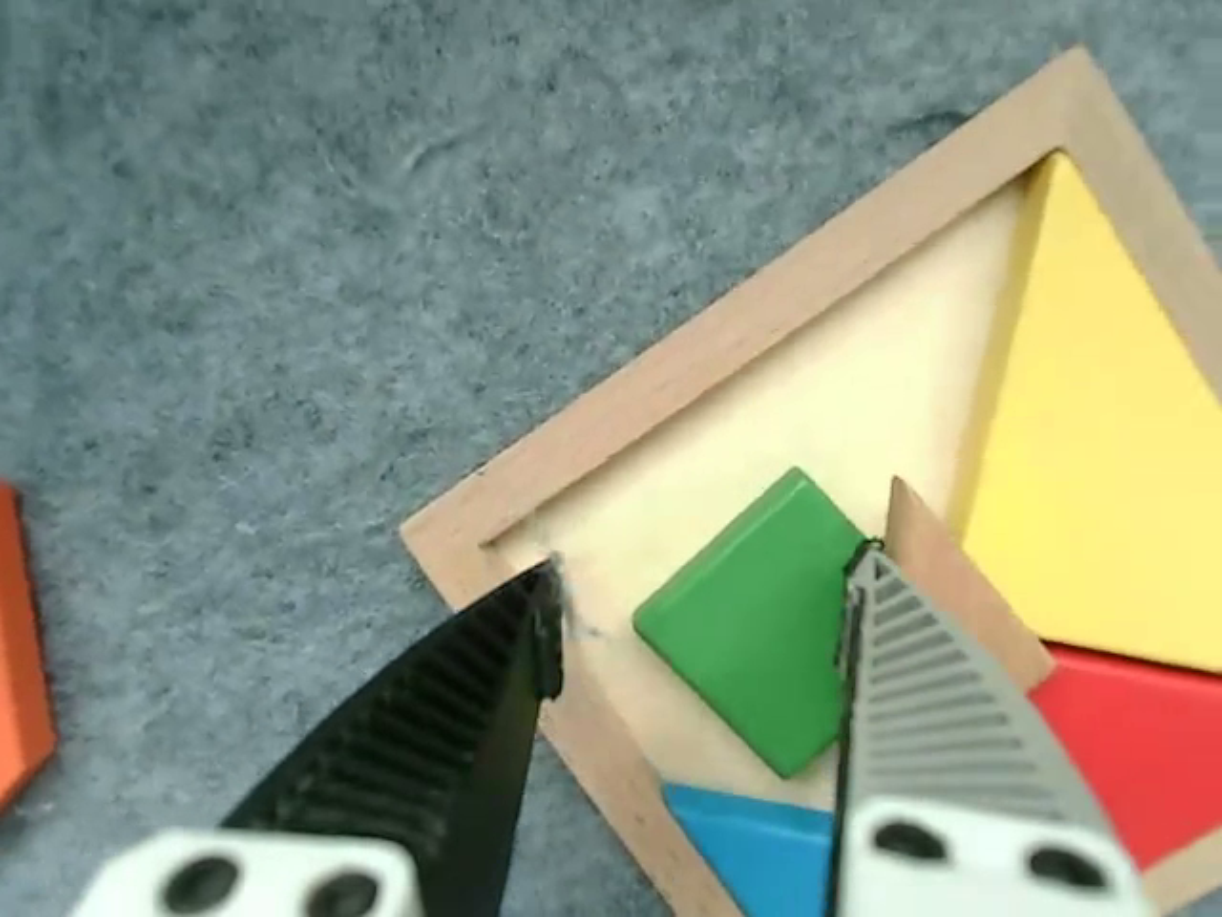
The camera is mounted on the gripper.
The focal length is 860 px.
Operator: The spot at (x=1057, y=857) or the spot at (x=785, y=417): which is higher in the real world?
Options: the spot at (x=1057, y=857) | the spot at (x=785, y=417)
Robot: the spot at (x=1057, y=857)
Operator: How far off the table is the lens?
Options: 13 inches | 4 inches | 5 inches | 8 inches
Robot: 5 inches
